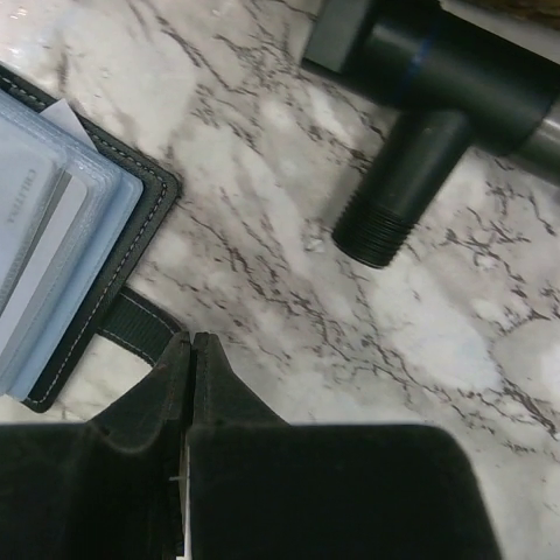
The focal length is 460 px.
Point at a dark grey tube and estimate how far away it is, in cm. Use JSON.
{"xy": [426, 152], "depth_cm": 11.4}
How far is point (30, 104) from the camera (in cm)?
13.2
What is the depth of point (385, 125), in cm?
13.3
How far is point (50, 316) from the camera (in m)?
0.15
